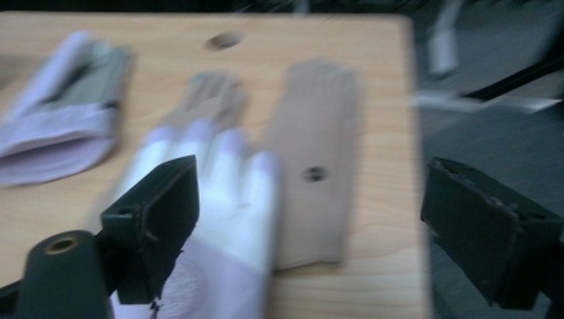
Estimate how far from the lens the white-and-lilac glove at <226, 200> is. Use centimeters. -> about 18.9 centimeters
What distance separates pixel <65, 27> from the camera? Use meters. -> about 0.521 meters
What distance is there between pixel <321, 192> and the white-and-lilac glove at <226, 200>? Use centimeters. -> about 7.1 centimeters
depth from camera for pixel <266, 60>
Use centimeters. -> about 36.8 centimeters
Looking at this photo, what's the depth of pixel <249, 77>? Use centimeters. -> about 34.8 centimeters
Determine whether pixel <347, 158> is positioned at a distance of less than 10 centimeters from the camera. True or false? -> false
